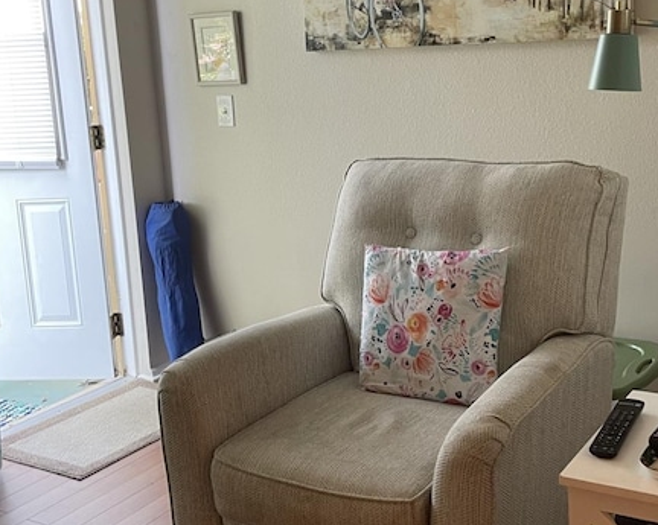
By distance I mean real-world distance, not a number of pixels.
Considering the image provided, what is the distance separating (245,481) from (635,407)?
2.60 ft

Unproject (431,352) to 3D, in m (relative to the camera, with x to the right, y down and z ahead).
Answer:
(0.24, 0.21, 2.21)

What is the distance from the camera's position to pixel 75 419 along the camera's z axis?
3455 millimetres

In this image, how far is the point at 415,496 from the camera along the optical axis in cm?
177

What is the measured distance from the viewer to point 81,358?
12.5 feet

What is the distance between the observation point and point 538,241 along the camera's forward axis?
217 centimetres

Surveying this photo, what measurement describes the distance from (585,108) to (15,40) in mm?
2140

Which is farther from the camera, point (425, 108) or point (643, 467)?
point (425, 108)

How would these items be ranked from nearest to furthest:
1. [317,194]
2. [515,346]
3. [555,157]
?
[515,346]
[555,157]
[317,194]

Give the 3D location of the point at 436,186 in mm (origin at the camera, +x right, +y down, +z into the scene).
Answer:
(269, -191, 2352)

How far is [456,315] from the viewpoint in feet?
7.17

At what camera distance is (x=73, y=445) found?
324 cm

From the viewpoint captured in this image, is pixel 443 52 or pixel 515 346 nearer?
pixel 515 346

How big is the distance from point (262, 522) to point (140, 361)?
1.94 metres

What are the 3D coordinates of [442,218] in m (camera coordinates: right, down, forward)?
(0.28, -0.11, 2.32)

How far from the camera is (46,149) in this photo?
3632 mm

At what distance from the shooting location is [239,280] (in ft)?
11.8

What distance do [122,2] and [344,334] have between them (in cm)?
171

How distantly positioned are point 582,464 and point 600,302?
63cm

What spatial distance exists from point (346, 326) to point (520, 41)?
39.1 inches

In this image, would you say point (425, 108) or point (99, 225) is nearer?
point (425, 108)

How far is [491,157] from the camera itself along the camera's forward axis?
2898 mm

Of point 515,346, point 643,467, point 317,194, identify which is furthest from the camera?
point 317,194
